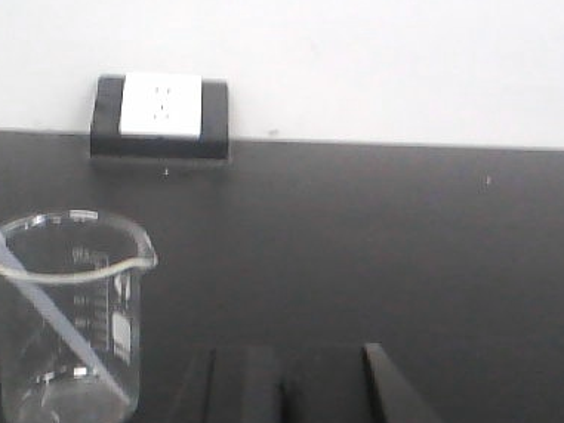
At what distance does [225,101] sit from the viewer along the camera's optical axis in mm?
840

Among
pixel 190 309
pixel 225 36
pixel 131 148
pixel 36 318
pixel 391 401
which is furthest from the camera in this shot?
pixel 225 36

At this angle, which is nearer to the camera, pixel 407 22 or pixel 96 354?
pixel 96 354

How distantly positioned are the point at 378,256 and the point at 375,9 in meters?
0.364

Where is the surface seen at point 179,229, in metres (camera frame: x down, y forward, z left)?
(0.016, 0.633, 0.089)

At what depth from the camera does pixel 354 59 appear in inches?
34.24

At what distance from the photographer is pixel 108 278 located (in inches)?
13.38

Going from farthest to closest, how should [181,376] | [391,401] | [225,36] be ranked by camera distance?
[225,36] → [181,376] → [391,401]

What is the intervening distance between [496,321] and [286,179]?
0.307 metres

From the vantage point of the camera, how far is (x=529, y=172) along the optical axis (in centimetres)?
84.1

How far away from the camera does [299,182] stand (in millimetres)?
765

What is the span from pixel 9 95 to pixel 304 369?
82.2 cm

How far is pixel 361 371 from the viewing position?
0.354 ft

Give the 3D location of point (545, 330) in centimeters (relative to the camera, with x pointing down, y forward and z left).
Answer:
(8.5, 51.7, -18.6)

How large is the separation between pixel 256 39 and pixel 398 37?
169mm

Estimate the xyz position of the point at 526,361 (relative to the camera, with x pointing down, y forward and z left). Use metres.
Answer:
(0.098, 0.477, -0.160)

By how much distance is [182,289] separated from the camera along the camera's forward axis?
0.534m

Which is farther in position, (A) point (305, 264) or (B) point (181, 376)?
(A) point (305, 264)

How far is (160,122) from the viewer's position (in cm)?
80.3

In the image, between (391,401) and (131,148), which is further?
(131,148)

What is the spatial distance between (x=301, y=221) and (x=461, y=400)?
0.886ft

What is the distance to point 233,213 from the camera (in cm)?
67.6

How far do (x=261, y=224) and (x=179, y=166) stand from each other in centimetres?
16.6
